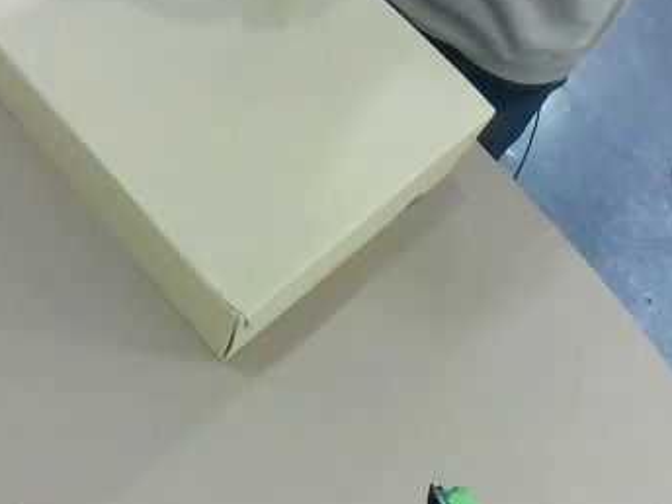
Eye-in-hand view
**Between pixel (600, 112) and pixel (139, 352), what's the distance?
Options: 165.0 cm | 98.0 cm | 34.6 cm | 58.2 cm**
165.0 cm

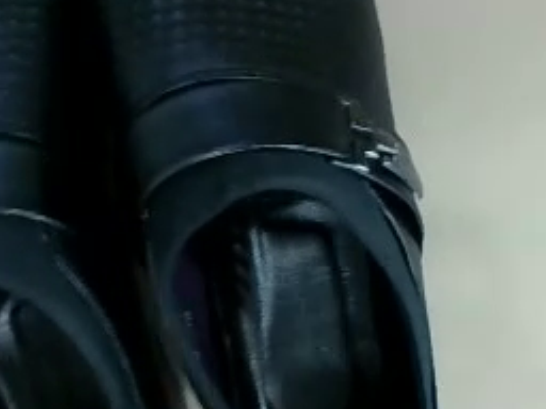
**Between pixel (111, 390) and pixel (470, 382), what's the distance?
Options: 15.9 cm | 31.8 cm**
15.9 cm

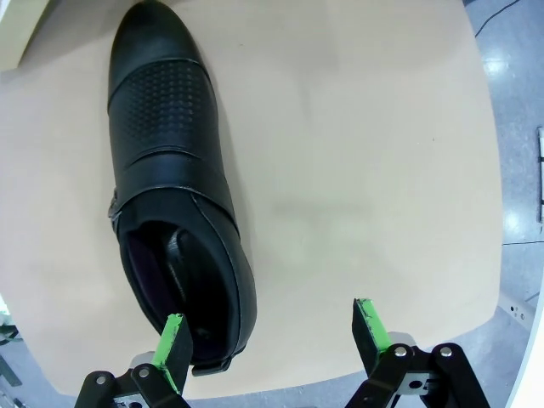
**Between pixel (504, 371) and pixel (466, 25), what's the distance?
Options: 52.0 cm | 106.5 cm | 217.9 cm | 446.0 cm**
217.9 cm

